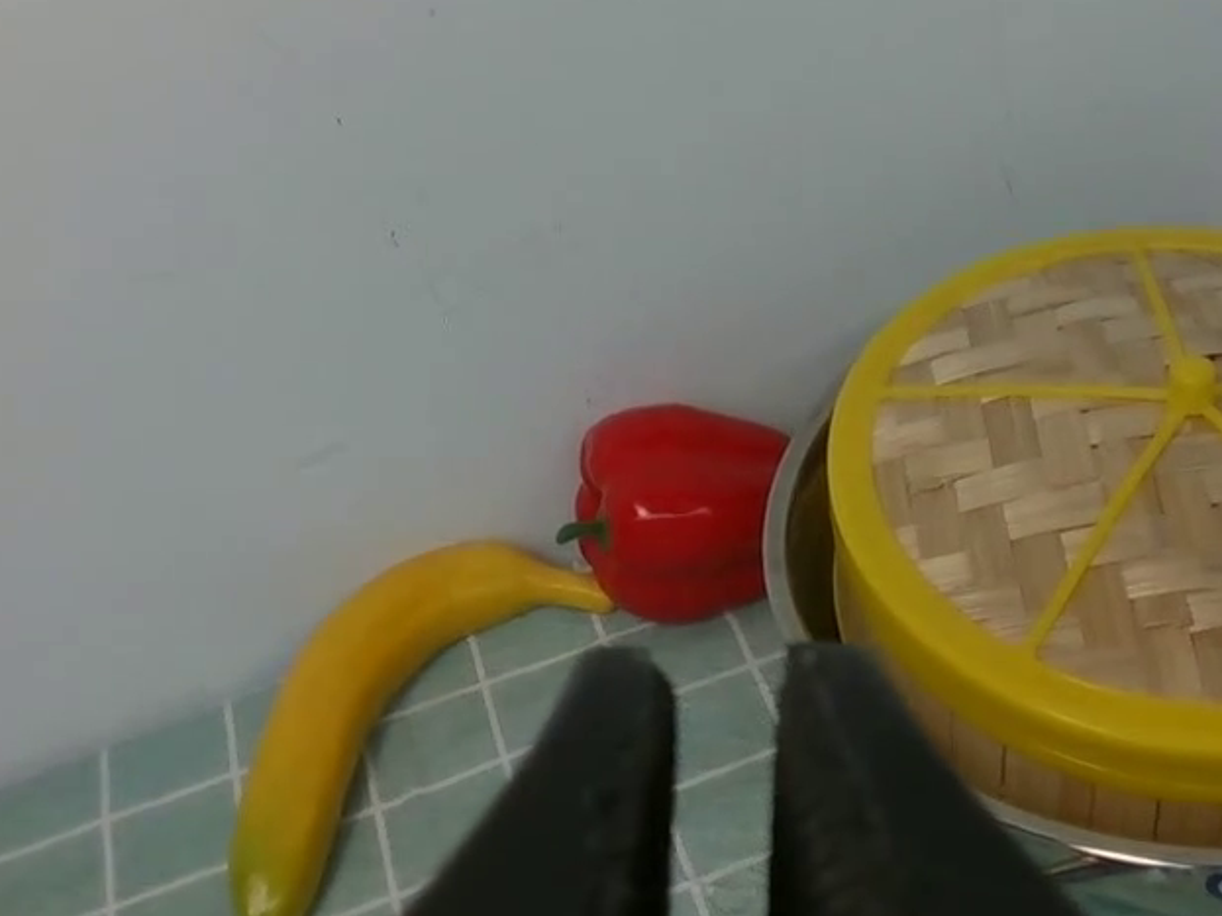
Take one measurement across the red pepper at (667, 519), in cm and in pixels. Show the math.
Physical span ≈ 7.7 cm
Endpoints: (652, 617), (685, 406)
Span in pixels = √((685 - 652)² + (617 - 406)²) = 214 px
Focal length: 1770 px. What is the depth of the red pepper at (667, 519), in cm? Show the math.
Distance = focal length · physical span / span in pixels = 1770 · 7.7 / 214 = 63.7 cm
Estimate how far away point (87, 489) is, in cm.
61.0
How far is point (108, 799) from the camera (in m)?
0.64
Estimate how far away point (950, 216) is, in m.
0.68
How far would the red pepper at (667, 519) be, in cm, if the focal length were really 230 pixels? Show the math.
Distance = focal length · physical span / span in pixels = 230 · 7.7 / 214 = 8.3 cm
